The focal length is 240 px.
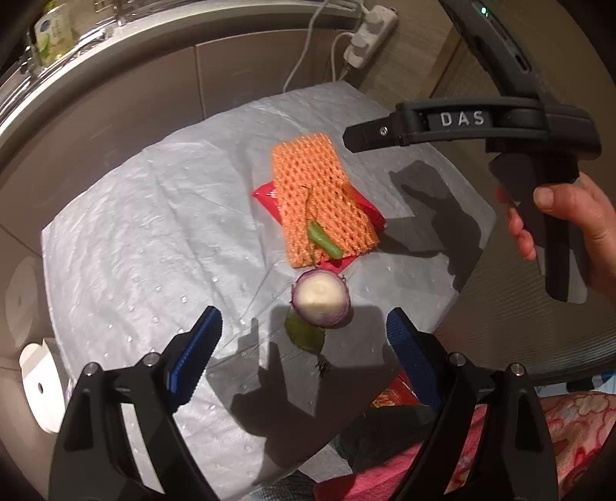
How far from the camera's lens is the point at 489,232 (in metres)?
0.274

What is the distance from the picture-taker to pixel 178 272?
0.191 metres

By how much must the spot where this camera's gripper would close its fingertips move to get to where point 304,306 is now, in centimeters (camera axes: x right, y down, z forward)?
(0.1, 0.8, 5.1)

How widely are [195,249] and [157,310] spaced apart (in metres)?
0.066

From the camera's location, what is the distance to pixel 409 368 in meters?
0.084

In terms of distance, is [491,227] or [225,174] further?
[491,227]

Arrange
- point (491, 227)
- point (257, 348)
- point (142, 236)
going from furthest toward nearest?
point (491, 227)
point (142, 236)
point (257, 348)

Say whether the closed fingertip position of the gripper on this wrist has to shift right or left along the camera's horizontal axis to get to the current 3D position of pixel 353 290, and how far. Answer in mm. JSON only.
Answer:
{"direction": "right", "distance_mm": 45}

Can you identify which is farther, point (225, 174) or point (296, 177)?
point (225, 174)

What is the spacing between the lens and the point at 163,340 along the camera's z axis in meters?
0.164

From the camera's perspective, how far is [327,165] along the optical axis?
8.55 inches

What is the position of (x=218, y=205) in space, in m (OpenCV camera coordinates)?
(-0.085, -0.046, 0.223)

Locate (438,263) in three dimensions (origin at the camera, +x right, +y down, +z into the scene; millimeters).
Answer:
(151, 14, 235)

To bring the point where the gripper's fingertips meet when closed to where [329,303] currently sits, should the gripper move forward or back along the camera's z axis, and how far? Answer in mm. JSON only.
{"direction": "forward", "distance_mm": 43}

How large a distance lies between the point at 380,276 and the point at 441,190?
176mm

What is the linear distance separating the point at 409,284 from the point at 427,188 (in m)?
0.147

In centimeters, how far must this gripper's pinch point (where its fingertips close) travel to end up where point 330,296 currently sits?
4.7

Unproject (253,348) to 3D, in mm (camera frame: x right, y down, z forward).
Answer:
(-40, 78, 175)

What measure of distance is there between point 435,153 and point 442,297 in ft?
0.802

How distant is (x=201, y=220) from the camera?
21.4 centimetres

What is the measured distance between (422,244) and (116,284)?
32.1cm

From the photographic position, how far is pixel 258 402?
0.517 ft

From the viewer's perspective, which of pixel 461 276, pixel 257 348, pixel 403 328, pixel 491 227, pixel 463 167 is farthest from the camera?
pixel 463 167

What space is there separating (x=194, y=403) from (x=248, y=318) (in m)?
0.088

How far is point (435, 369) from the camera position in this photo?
0.067 meters

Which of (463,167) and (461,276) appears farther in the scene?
(463,167)

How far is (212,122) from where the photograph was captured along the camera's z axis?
0.906 ft
